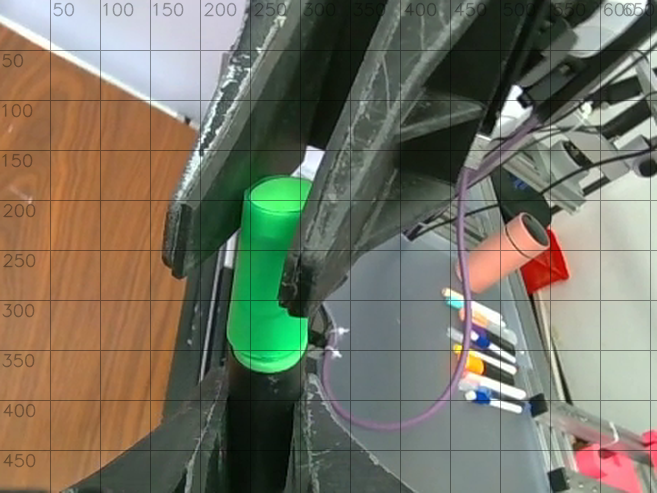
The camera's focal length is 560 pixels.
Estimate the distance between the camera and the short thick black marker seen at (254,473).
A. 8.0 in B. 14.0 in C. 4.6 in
C
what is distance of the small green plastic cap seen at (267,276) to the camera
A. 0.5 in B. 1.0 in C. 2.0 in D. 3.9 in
D
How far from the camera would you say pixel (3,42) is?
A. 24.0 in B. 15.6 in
A
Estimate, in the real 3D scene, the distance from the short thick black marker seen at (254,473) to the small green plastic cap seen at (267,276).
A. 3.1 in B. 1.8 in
B
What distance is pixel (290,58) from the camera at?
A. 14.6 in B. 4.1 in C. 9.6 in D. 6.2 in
B
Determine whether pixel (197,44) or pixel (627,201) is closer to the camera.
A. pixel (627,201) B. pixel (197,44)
B
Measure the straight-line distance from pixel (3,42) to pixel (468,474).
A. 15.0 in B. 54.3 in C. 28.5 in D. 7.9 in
C
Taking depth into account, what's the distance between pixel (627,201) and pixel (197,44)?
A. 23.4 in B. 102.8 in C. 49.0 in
B
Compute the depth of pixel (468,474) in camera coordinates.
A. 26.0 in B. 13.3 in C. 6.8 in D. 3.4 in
A
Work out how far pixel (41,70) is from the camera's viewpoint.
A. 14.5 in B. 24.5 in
B
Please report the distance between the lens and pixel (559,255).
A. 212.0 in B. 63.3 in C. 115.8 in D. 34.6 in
C
